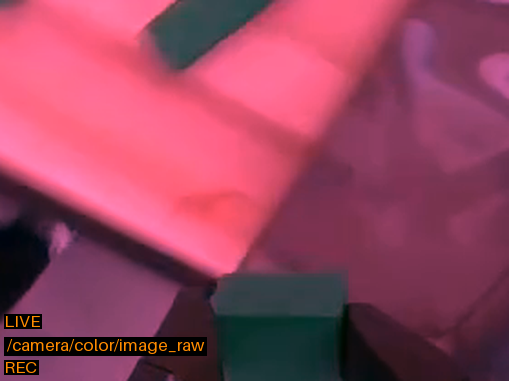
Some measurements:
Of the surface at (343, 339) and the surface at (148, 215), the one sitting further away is the surface at (148, 215).
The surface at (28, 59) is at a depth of 28.5 cm.
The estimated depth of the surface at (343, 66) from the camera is 26.1 cm.
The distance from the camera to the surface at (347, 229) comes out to 29.6 cm.
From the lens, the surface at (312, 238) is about 30.2 cm away.
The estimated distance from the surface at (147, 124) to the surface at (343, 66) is 9.8 cm.
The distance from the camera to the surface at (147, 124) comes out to 29.0 cm.
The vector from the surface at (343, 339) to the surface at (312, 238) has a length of 20.1 cm.
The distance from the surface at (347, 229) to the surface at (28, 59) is 17.4 cm.
